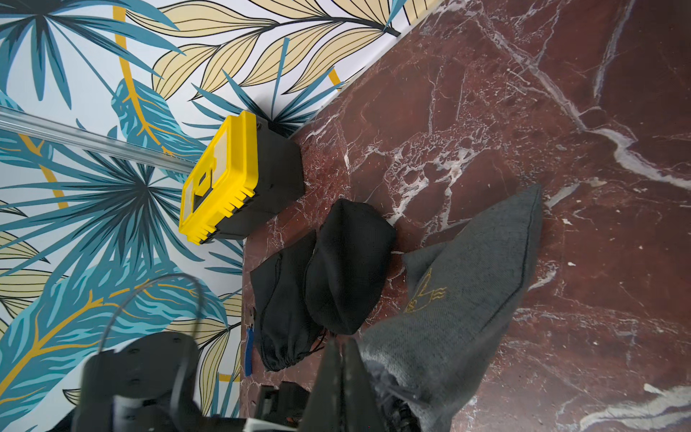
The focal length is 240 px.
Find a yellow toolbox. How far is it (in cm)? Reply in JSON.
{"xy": [243, 182], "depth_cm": 46.3}
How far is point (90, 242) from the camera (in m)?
0.581
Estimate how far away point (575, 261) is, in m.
0.243
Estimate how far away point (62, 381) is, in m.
0.492
